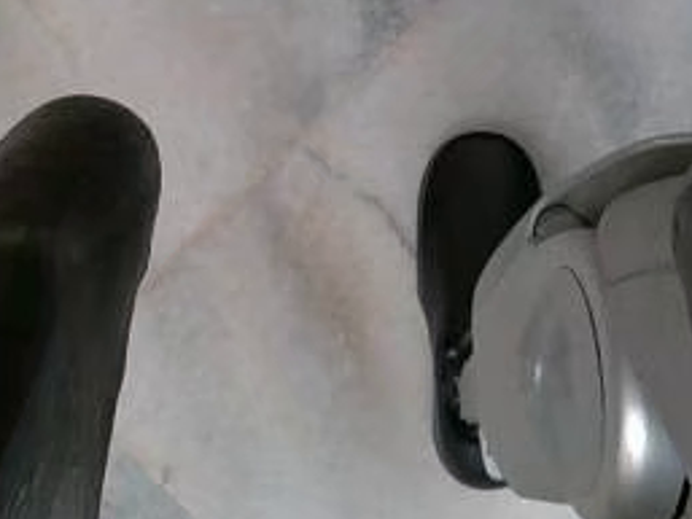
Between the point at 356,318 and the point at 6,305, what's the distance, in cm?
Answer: roughly 56.7 cm
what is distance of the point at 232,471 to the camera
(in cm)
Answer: roughly 65.3 cm
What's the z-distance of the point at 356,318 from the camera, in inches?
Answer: roughly 25.0 in
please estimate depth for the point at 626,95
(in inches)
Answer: roughly 24.0 in
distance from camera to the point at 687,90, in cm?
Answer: roughly 60.8 cm
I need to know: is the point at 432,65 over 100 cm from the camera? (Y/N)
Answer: N
